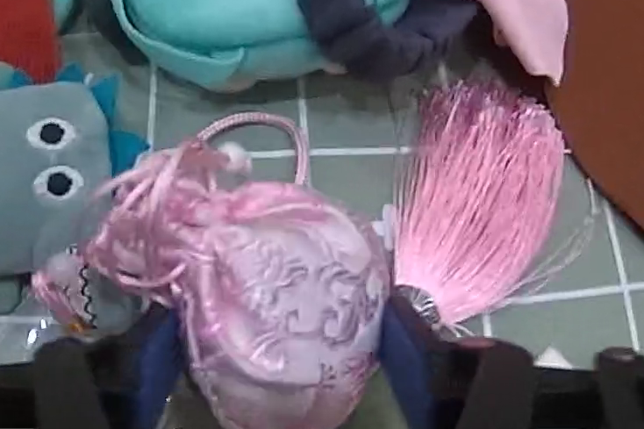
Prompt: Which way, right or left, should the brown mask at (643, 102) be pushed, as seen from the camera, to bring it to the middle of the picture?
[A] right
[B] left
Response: [B] left

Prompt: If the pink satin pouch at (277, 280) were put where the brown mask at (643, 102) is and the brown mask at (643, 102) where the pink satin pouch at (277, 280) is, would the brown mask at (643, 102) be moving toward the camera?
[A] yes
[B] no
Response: [A] yes

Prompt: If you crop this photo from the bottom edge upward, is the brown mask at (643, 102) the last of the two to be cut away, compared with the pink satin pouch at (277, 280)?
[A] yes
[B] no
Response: [A] yes

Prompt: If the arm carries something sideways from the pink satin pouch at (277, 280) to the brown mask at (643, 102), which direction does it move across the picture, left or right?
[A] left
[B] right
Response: [B] right

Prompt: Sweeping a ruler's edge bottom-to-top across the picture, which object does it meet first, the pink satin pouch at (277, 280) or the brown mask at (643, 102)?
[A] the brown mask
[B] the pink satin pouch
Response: [B] the pink satin pouch

